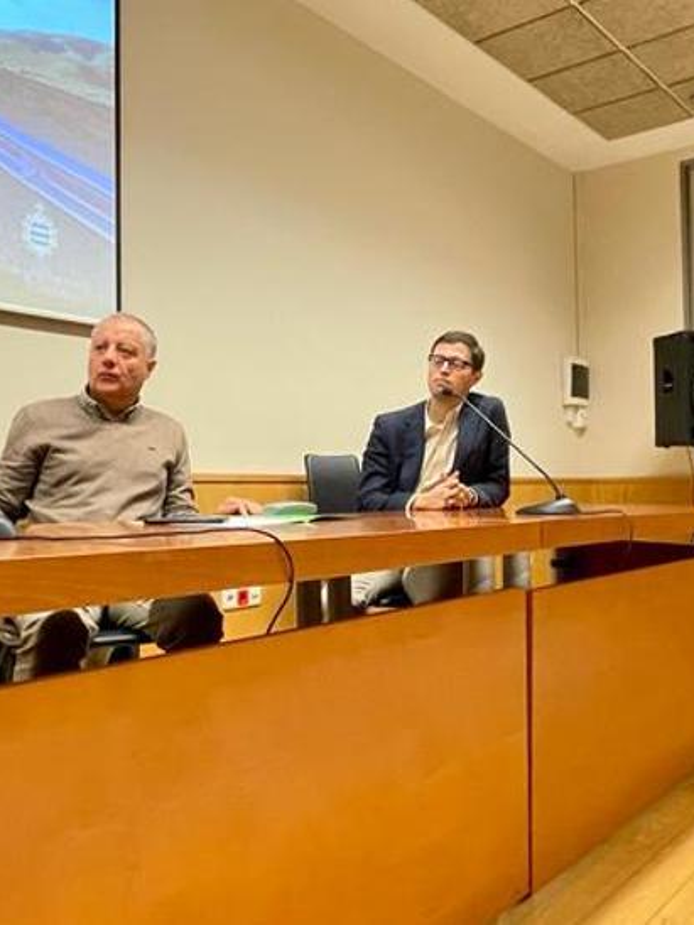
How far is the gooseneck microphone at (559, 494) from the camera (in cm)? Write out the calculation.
Edge pixels: (464, 401), (569, 514)
True size across the view: about 28.0 cm
Size in pixels = sqrt((569 - 464)^2 + (514 - 401)^2) = 154 px
Focal length: about 920 px
Depth = focal length * true size / size in pixels = 920 * 28.0 / 154 = 167.3 cm
